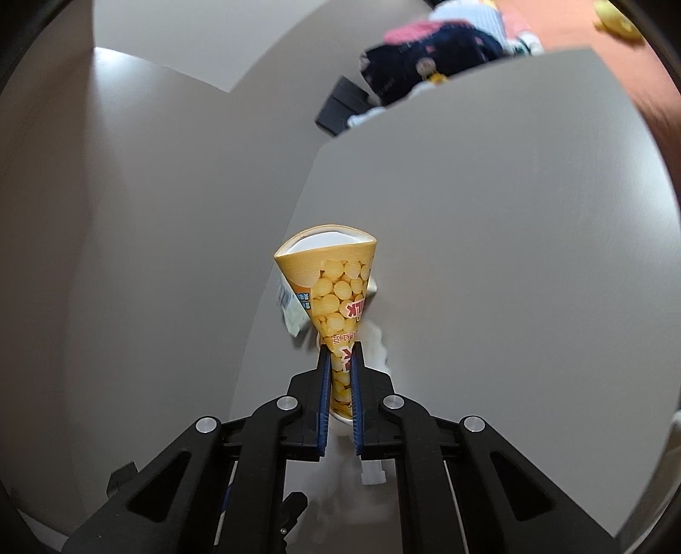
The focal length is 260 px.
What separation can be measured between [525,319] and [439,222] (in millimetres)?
104

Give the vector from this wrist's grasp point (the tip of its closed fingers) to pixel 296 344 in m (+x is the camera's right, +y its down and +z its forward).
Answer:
(-0.052, 0.031, 0.168)

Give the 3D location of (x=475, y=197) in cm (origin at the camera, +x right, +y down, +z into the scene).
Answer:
(10.3, -6.8, 17.3)

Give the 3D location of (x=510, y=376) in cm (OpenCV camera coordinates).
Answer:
(9.5, 5.0, 11.8)

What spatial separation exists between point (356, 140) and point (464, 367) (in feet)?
1.183

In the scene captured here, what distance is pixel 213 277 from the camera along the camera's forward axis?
0.383 metres

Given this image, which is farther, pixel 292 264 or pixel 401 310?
pixel 401 310

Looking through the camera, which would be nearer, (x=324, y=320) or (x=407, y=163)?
(x=324, y=320)

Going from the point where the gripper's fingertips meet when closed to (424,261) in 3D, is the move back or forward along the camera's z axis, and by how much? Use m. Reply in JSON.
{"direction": "forward", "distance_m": 0.066}

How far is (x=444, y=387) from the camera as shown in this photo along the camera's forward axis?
147mm

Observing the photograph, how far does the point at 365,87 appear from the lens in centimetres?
50.7

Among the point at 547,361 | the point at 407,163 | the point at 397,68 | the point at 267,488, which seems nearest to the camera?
the point at 267,488

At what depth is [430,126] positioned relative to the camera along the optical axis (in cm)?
23.8

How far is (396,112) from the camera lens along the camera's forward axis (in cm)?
30.3

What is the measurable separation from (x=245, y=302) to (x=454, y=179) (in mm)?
359

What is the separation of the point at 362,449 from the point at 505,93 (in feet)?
0.978

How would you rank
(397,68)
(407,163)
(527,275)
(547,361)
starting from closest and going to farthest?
(547,361) → (527,275) → (407,163) → (397,68)

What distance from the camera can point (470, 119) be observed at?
0.195 m

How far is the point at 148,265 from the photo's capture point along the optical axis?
0.319 meters

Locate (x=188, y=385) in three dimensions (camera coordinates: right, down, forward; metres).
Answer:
(-0.256, 0.165, 0.364)

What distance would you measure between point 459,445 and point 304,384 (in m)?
0.058

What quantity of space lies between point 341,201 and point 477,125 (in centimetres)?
19.6

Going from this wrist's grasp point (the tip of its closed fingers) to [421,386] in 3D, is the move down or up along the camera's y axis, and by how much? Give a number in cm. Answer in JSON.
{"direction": "down", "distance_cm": 3.0}

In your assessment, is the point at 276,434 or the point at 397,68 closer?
the point at 276,434

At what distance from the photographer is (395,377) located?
18.0cm

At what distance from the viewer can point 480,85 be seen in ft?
0.628

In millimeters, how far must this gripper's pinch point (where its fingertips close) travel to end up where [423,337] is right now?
72
